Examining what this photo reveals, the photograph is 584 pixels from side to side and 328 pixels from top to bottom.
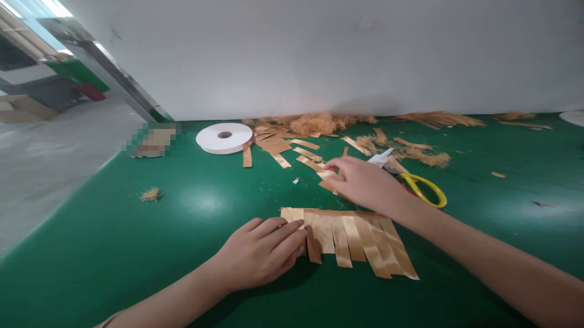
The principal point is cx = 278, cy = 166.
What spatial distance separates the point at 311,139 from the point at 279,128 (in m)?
0.108

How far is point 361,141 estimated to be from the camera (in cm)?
38.4

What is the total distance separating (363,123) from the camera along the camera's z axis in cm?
46.8

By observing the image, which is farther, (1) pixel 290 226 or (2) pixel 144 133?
(2) pixel 144 133

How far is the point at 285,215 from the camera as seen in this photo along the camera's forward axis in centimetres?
26.1

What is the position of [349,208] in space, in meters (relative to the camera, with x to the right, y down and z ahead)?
(0.129, 0.101, 0.267)

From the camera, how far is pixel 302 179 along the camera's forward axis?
0.316m

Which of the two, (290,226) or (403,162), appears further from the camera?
(403,162)

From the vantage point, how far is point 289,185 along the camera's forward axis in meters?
0.306

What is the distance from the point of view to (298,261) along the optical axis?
203mm

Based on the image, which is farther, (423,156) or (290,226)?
(423,156)

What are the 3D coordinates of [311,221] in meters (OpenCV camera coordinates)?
(0.057, 0.125, 0.252)

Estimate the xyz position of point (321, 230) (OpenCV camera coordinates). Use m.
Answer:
(0.070, 0.140, 0.240)

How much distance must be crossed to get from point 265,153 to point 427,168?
1.227ft

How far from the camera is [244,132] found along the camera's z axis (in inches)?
16.15

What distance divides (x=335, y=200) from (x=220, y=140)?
13.26 inches

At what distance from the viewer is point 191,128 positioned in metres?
0.418

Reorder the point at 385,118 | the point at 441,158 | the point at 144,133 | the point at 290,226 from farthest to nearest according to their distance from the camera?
the point at 385,118 → the point at 144,133 → the point at 441,158 → the point at 290,226

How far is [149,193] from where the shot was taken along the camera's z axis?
0.290 meters

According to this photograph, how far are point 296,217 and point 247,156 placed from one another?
0.704ft

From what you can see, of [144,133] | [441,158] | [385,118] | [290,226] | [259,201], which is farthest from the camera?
[385,118]

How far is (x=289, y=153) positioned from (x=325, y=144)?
0.343 ft

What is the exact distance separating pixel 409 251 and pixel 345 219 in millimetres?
100
